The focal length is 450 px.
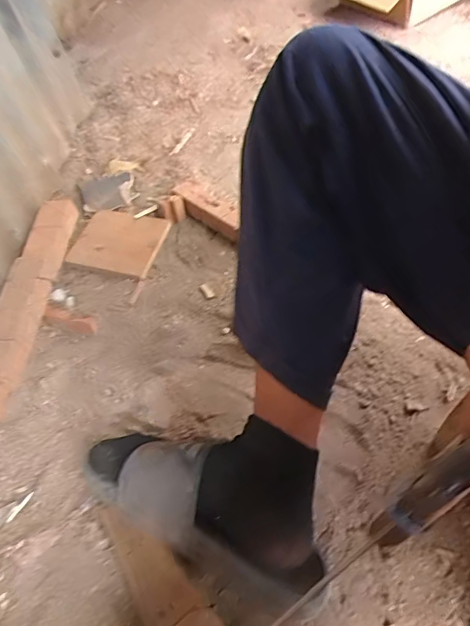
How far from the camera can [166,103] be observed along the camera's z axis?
100.0cm

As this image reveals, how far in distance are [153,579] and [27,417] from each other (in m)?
0.268

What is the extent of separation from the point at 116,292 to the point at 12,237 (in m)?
0.200

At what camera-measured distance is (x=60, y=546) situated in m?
0.487

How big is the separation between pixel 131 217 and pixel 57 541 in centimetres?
50.6

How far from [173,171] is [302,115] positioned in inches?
20.26

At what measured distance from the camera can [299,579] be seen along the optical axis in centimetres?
41.6

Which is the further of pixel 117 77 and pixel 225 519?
pixel 117 77

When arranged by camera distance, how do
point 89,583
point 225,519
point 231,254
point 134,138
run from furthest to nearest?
point 134,138, point 231,254, point 89,583, point 225,519

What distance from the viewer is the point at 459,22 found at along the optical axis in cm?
107.5

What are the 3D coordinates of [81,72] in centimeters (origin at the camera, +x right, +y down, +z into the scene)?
(-36.6, -57.2, 107.9)

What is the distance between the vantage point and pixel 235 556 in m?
0.409

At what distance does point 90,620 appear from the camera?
1.468 ft

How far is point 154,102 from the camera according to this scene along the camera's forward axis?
0.989 meters

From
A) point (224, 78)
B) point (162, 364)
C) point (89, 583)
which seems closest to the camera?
point (89, 583)

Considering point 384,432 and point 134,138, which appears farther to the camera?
point 134,138

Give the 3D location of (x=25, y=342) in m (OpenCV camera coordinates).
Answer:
(-0.289, 0.040, 0.627)

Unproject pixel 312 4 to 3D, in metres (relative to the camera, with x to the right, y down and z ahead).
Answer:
(0.218, -0.867, 1.273)

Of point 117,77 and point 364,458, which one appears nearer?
point 364,458

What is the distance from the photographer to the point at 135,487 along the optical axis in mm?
427

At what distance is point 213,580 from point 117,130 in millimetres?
844

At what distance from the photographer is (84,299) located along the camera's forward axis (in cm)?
68.9

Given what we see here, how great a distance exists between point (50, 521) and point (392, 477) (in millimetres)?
379
